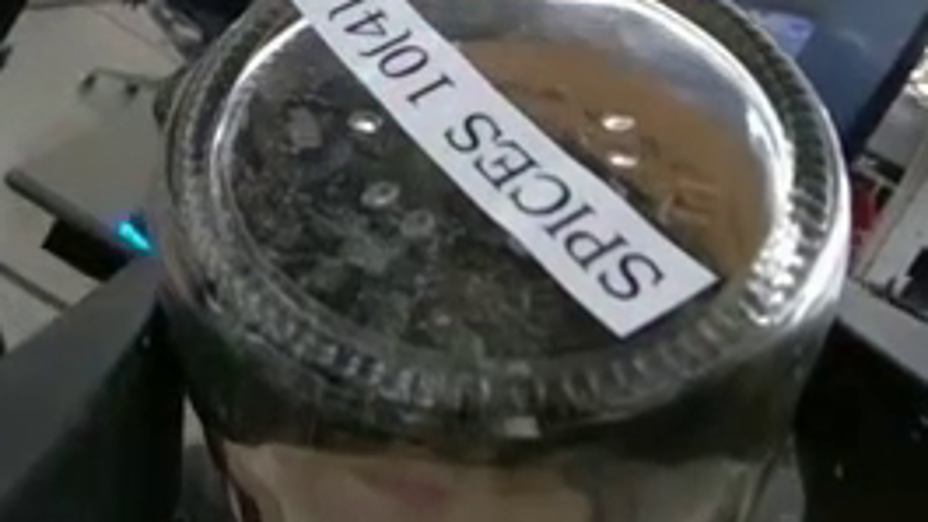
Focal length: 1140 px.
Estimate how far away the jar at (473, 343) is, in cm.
8.3
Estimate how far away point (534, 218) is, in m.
0.083
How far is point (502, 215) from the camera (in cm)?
8.4
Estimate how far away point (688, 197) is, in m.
0.085
